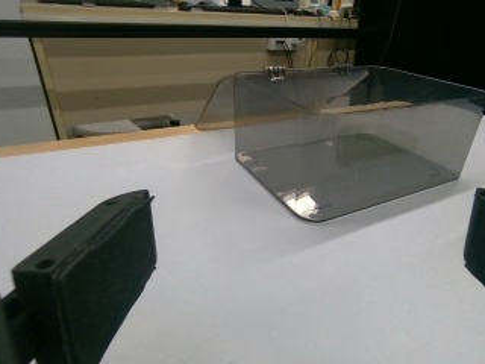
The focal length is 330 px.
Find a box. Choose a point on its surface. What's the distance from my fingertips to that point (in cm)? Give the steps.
Where the fingertips would meet: at (302, 204), depth ≈ 11.4 cm
Box: at (355, 134), depth ≈ 25.9 cm
Forward = object depth − fingertip depth = 25.9 − 11.4 = 14.5 cm
Right of the fingertips ≈ 5.4 cm
Down from the fingertips ≈ -4.5 cm
Distance = √(forward² + right² + down²) = √(14.5² + 5.4² + (-4.5)²) = 16.1 cm
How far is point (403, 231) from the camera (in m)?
0.284
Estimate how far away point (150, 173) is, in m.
0.352
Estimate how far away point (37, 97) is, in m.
1.171
